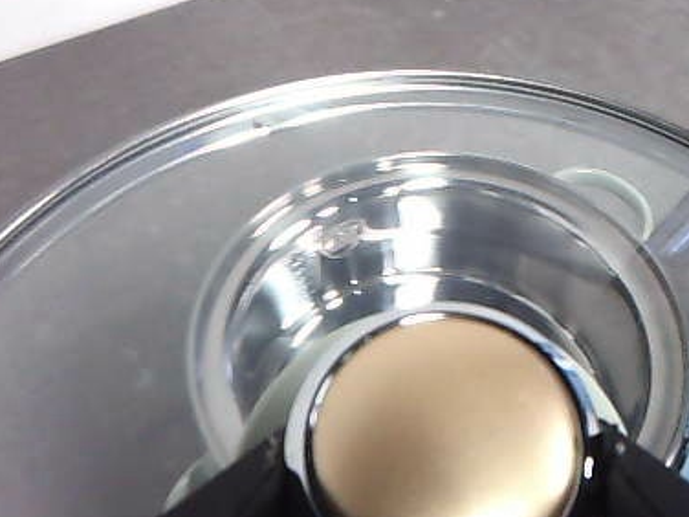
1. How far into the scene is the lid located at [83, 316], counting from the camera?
57.8 cm
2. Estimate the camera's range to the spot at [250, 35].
76.4 cm
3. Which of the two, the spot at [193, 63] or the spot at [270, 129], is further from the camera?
The spot at [193, 63]
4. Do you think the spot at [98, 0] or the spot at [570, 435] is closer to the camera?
The spot at [570, 435]
